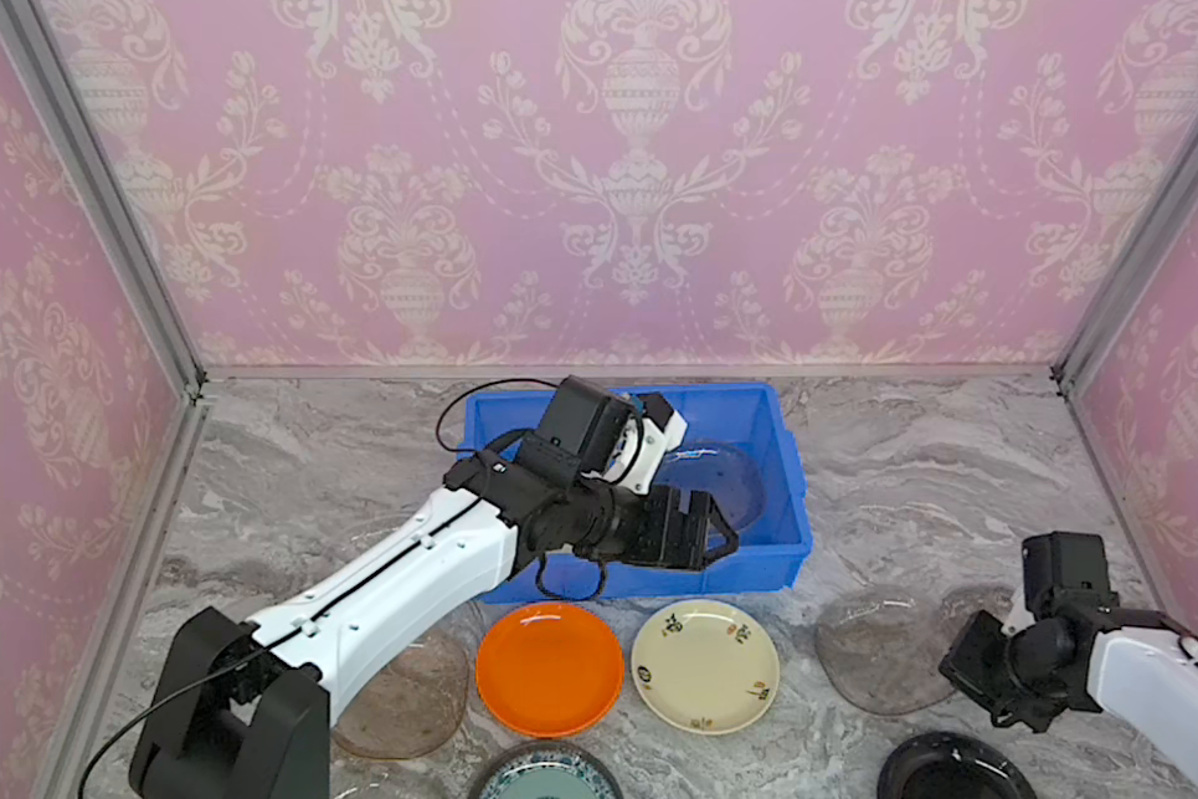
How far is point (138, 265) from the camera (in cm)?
110.6
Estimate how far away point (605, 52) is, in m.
0.932
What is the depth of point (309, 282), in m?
1.166
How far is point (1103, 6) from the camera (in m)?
0.893
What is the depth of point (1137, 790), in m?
0.882
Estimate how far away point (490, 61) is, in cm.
94.3
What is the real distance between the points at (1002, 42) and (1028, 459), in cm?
49.1
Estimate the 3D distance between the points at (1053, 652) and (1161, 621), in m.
0.074
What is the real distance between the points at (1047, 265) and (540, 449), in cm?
79.3
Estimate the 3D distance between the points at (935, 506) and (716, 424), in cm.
27.6
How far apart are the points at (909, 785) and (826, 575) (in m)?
0.247
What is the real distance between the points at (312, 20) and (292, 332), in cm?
43.2
